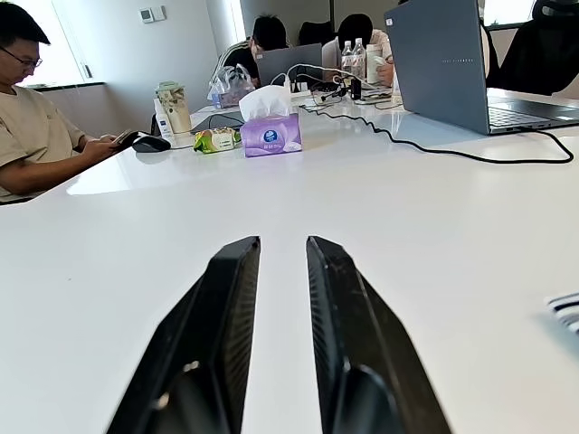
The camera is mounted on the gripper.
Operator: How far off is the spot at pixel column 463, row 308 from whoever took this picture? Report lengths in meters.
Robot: 0.18
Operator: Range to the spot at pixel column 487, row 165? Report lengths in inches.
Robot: 15
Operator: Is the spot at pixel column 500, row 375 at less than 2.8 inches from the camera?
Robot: No
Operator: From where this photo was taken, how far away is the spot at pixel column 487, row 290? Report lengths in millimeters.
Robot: 187
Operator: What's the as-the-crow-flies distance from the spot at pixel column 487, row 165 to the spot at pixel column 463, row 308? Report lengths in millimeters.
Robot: 284
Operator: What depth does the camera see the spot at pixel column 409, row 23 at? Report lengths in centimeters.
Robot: 56
